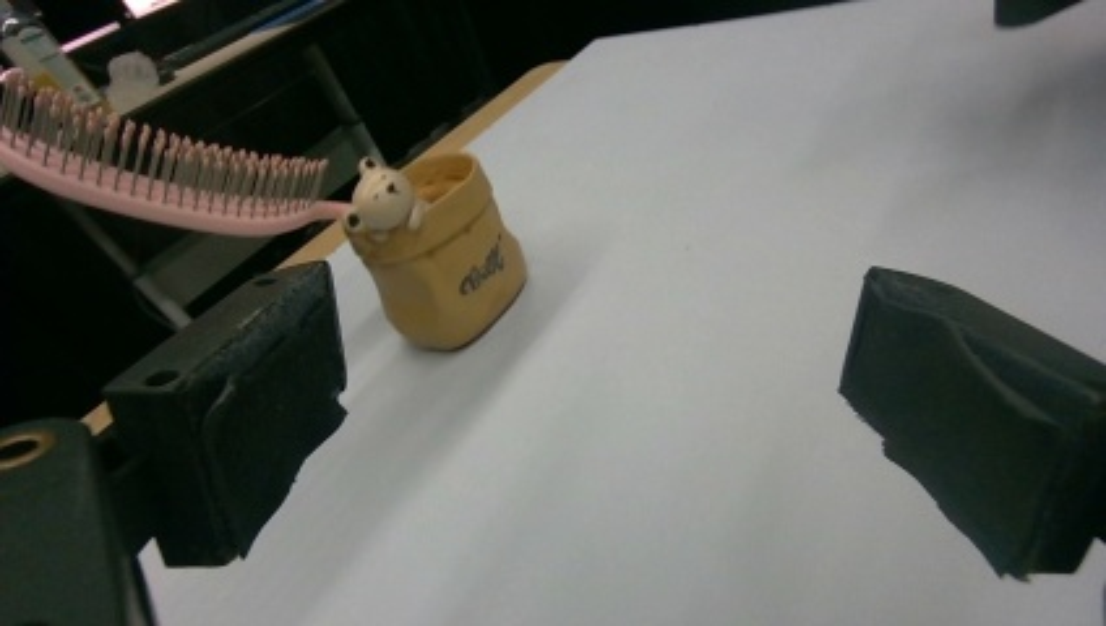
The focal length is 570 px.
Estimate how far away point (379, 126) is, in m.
2.279
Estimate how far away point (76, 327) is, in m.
1.345
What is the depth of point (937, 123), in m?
0.319
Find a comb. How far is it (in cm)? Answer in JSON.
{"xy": [155, 176], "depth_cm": 20.9}
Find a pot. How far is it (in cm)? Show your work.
Position in the image: (449, 267)
Edge pixels: (398, 170), (480, 334)
Size in the image = √((480 − 398)² + (334 − 170)²) = 183 px
Real size ≈ 9.3 cm
Distance from the camera = focal length × real size ÷ size in the image = 570 × 9.3 ÷ 183 = 29.0 cm
